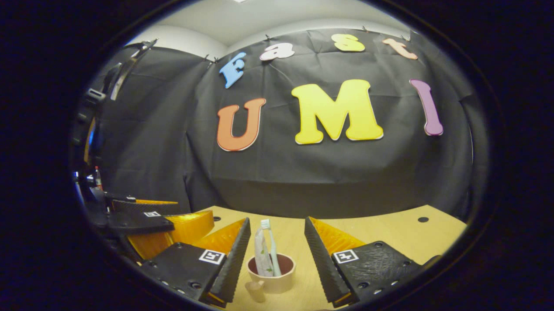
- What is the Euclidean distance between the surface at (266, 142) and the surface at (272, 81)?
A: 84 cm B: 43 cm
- B
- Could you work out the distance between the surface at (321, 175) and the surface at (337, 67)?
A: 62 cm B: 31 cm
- A
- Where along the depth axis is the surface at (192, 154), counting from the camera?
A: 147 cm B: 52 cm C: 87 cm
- C
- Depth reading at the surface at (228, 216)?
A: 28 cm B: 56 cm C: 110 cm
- B
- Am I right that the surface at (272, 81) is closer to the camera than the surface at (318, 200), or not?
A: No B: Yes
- A
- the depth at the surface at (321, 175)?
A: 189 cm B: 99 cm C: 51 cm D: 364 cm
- C
